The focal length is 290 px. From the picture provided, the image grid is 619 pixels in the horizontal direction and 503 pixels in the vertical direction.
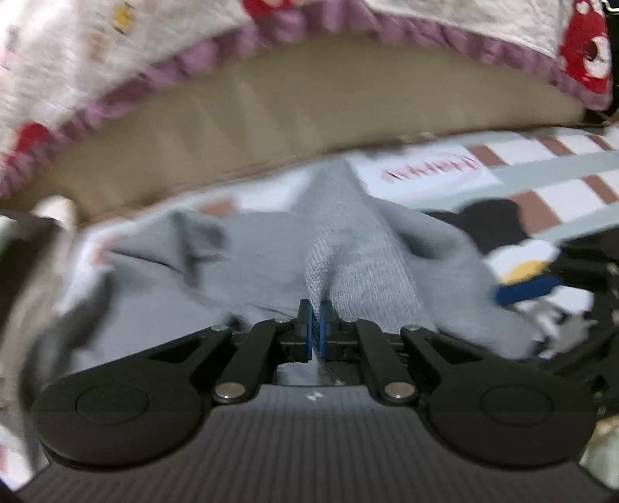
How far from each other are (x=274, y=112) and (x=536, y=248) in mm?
392

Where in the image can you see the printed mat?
[541, 162]

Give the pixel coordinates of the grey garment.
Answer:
(271,255)

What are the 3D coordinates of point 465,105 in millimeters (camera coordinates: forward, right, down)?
(387, 248, -218)

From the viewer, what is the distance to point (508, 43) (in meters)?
0.28

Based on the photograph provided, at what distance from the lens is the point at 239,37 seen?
0.29 metres

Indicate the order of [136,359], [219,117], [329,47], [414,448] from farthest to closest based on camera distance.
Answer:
[219,117]
[329,47]
[136,359]
[414,448]

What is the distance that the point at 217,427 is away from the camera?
4.7 centimetres

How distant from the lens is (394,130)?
1.375 ft

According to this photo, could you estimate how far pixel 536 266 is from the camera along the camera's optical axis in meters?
0.25

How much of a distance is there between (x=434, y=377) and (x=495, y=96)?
0.50 m

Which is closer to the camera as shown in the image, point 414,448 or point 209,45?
point 414,448

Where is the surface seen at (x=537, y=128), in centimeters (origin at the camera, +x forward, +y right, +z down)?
(41.8, 45.1, -22.3)

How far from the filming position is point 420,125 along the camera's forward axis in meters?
0.41

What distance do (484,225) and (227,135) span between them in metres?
0.38

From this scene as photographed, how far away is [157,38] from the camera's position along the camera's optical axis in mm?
264

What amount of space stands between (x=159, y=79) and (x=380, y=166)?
1.122 feet

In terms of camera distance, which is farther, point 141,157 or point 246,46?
point 141,157

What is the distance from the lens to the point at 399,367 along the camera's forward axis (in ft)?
0.23
